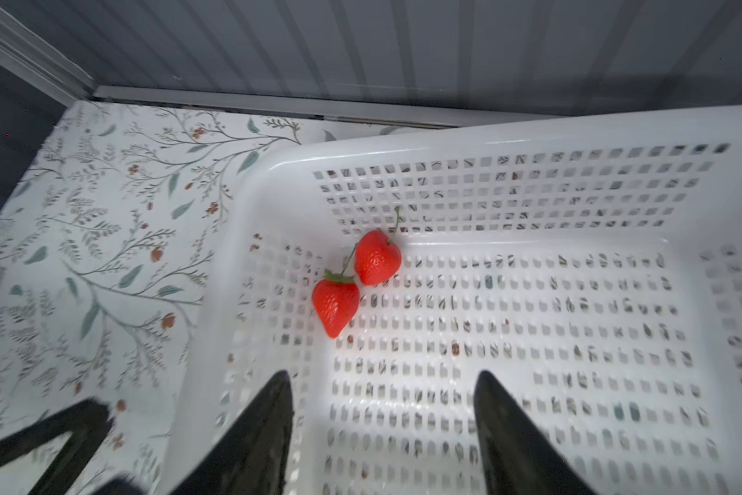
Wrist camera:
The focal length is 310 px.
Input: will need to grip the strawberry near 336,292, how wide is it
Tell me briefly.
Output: Maybe 37 millimetres.
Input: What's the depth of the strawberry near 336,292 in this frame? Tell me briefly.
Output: 239 millimetres.
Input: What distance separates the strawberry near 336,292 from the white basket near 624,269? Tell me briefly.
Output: 219 millimetres
